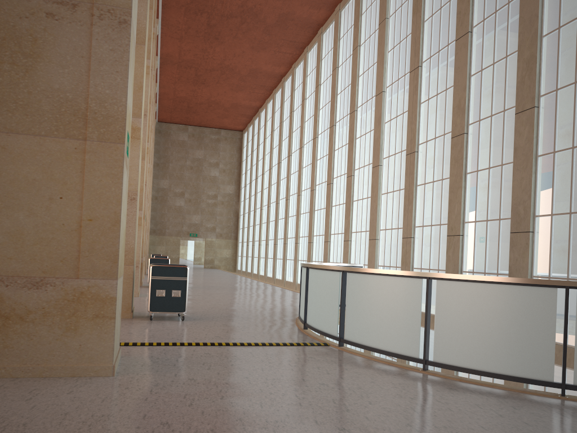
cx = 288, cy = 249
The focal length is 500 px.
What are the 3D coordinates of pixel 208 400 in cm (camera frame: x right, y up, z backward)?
(-105, -198, -652)

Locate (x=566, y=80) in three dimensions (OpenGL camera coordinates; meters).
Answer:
(7.30, 4.43, -13.09)

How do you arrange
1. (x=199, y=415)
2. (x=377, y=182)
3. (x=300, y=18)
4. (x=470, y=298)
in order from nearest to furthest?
(x=199, y=415) < (x=470, y=298) < (x=377, y=182) < (x=300, y=18)

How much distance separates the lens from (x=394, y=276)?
9.48 m

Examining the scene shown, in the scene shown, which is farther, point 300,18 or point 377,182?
point 300,18

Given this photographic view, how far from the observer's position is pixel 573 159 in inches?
500

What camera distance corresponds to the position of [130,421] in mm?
5592

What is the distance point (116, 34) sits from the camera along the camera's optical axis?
24.8 feet

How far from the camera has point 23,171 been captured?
726 centimetres

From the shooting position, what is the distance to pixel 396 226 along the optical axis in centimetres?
2188

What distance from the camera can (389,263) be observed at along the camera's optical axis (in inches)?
879

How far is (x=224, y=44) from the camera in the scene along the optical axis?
3674 centimetres

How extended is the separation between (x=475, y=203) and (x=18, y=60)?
1375cm

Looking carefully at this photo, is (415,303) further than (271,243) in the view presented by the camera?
No

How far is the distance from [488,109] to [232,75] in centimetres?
3114

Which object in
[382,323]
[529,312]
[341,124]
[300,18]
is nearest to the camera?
[529,312]

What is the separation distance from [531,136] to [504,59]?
312 cm

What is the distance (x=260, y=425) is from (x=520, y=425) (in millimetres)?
3185

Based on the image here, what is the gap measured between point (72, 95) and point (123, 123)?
81 centimetres

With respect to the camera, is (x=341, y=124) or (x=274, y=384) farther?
(x=341, y=124)

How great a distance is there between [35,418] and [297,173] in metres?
33.1

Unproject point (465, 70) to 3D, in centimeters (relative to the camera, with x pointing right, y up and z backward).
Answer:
(611, 617, -1724)

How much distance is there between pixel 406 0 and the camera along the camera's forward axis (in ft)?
72.0
